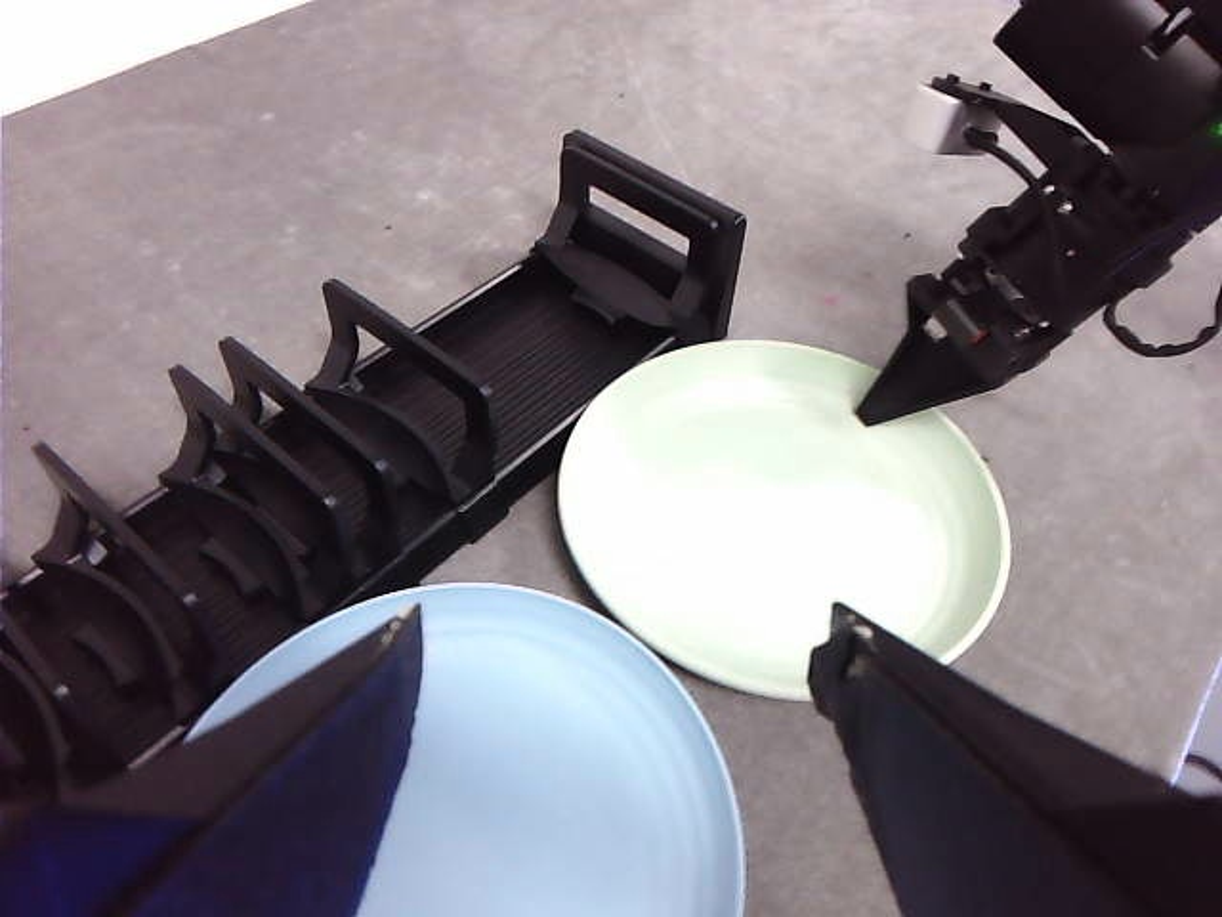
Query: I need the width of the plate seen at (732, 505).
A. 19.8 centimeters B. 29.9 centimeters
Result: A.
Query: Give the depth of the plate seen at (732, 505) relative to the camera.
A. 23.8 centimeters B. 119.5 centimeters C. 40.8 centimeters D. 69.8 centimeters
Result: C.
